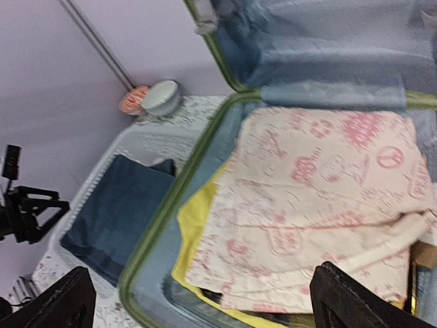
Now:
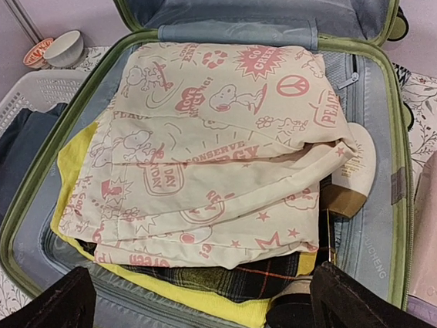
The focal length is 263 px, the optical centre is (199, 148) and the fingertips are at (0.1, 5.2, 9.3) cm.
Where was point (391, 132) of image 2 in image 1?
out of view
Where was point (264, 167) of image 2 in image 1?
[367, 233]
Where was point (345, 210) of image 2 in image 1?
[428, 263]
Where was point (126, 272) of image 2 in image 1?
[243, 315]
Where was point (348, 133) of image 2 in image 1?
[435, 203]
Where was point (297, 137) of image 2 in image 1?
[394, 208]
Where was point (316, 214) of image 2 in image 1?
[406, 270]
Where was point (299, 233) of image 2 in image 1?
[392, 287]
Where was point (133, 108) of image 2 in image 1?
[254, 176]
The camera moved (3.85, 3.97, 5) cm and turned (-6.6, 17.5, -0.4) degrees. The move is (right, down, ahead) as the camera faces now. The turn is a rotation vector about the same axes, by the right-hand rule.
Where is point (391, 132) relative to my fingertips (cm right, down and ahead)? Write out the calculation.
Same point in image 1: out of view, so can't triangulate
Estimated depth ~ 23.0 cm
Right of the camera ~ 20.6 cm
Down from the camera ~ -1.7 cm
From the fingertips = (right, down, depth) - fingertips = (20.6, -1.7, 23.0) - (0.1, 5.2, 9.3) = (20.5, -6.9, 13.7) cm
Would closing now pinch that exact spot? no
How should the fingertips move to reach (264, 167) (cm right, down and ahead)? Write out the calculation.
Same point in image 1: (367, 233)
Lens distortion: too large to triangulate
Estimated depth ~ 20.9 cm
Right of the camera = (x - centre x) * depth / focal length = (264 - 199) * 20.9 / 263 = 5.2 cm
Down from the camera = (y - centre y) * depth / focal length = (167 - 148) * 20.9 / 263 = 1.5 cm
From the fingertips = (right, down, depth) - fingertips = (5.2, 1.5, 20.9) - (0.1, 5.2, 9.3) = (5.1, -3.7, 11.6) cm
Would closing now pinch that exact spot? no
